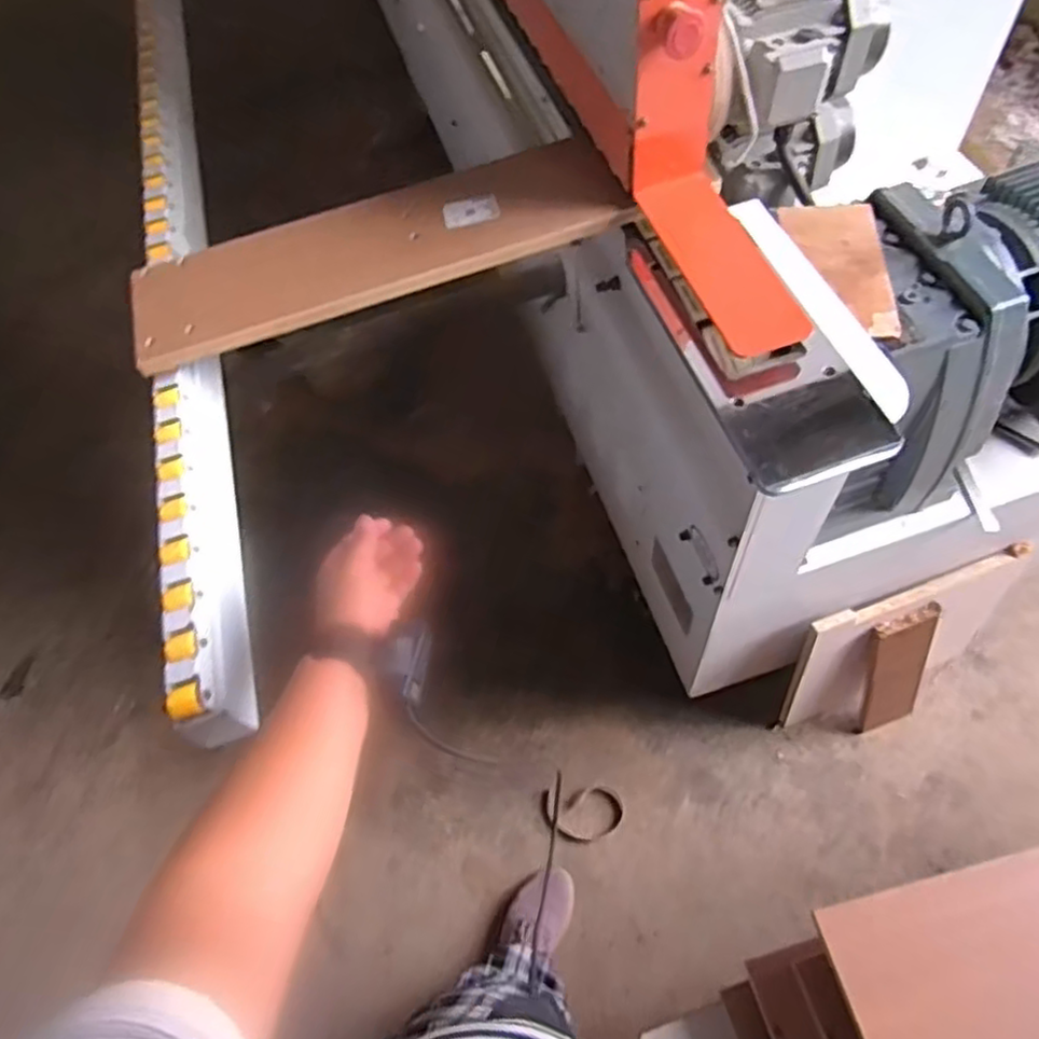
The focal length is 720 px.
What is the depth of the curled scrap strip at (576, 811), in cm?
138.4
